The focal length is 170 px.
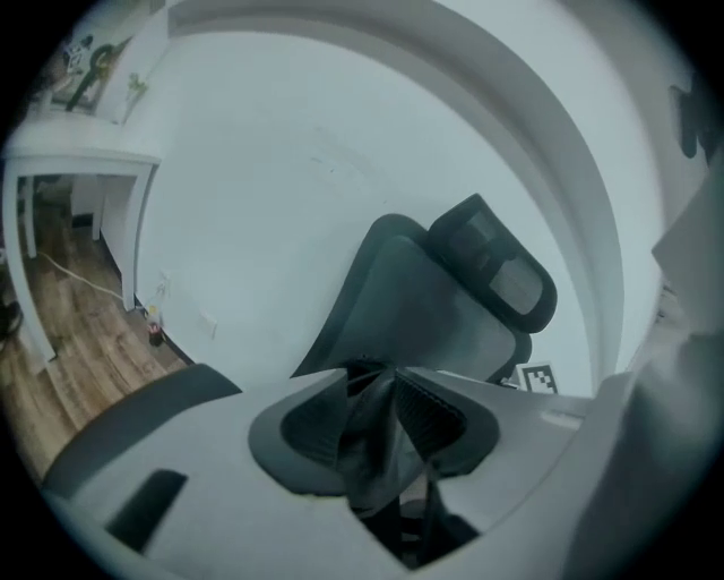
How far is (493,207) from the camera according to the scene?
0.37m

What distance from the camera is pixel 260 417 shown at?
0.05 meters

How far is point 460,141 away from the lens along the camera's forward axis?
0.34m

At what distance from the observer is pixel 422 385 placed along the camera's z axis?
0.07 meters

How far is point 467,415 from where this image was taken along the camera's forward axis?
0.05m

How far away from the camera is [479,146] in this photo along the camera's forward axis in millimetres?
346

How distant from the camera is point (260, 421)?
4.5 cm
